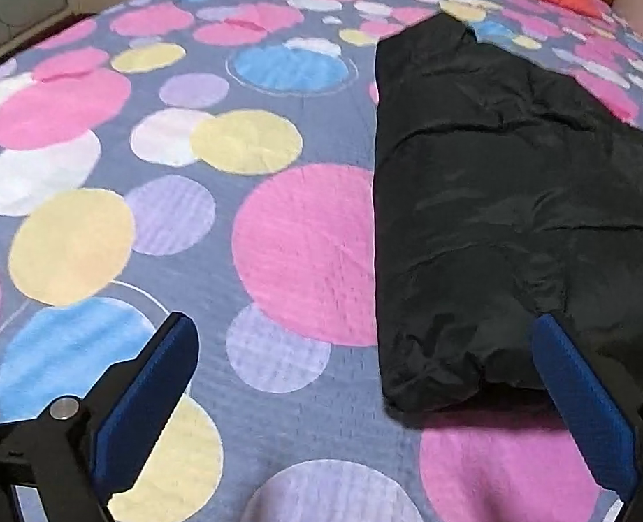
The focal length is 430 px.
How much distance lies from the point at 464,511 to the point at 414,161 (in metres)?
0.206

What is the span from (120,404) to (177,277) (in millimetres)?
194

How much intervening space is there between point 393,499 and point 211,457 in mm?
91

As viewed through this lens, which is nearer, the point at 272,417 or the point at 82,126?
the point at 272,417

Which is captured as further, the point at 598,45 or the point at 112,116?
the point at 598,45

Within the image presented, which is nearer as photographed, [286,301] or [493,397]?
[493,397]

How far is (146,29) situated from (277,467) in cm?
61.7

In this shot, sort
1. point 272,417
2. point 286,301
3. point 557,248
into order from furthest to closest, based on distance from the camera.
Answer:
point 286,301 → point 272,417 → point 557,248

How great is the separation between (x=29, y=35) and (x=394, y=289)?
244.7 cm

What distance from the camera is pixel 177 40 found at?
512 mm

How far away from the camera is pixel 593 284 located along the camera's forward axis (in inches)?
6.70

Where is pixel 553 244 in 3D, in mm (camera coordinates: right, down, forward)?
(112, -5, 186)

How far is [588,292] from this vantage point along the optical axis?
0.552 ft

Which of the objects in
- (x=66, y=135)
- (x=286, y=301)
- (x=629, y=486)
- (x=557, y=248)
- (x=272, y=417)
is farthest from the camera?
(x=66, y=135)

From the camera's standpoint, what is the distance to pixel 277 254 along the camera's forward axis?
28.5cm

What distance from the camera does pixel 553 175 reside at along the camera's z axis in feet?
0.704

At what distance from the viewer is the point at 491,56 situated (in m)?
0.297

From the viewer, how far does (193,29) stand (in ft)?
1.810

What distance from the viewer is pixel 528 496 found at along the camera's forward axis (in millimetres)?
184

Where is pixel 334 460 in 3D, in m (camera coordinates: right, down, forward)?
(0.004, 0.101, 0.200)

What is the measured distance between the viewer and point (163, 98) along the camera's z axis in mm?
398

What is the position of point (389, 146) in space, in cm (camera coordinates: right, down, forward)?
(4.7, -7.9, 28.5)

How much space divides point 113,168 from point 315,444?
263 mm
